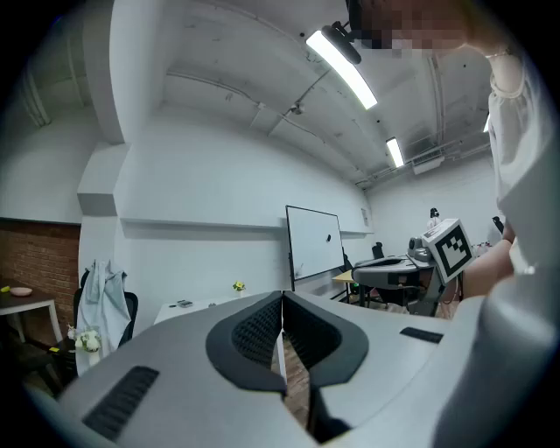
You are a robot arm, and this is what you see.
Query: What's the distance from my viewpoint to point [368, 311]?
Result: 0.065m.
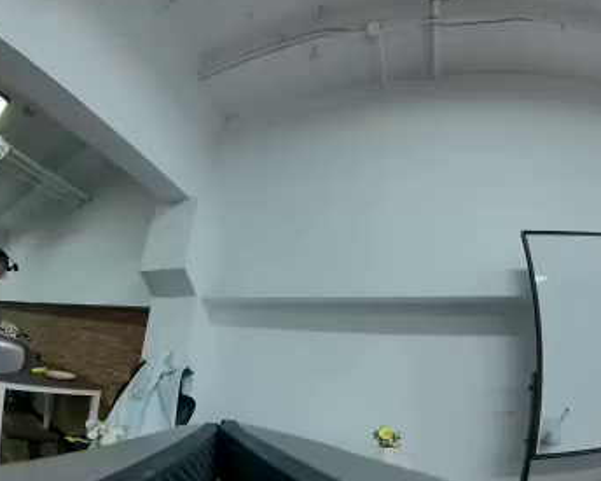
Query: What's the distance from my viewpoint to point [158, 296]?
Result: 1.558m.
